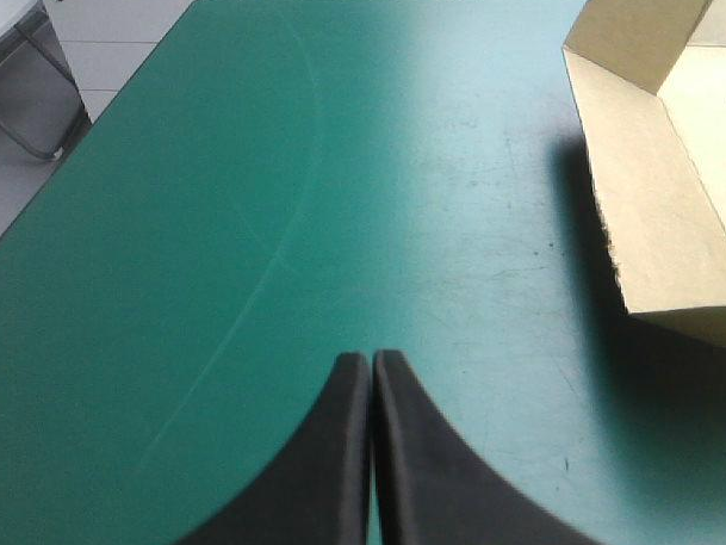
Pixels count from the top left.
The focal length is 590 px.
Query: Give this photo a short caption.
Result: Open cardboard box on a green surface
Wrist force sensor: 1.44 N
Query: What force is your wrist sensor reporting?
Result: My wrist force sensor reads 1.44 N.
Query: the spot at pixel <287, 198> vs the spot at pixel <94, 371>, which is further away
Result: The spot at pixel <287, 198>.
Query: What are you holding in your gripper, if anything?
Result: Nothing
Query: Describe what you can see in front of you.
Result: A mostly bare, dark green surface fills most of the view, with a few scuffs and light reflections on it. A tan cardboard box with its flaps open is partly visible at the upper right. Dark gripper parts show at the bottom edge, and there is a grey object in the top left corner.
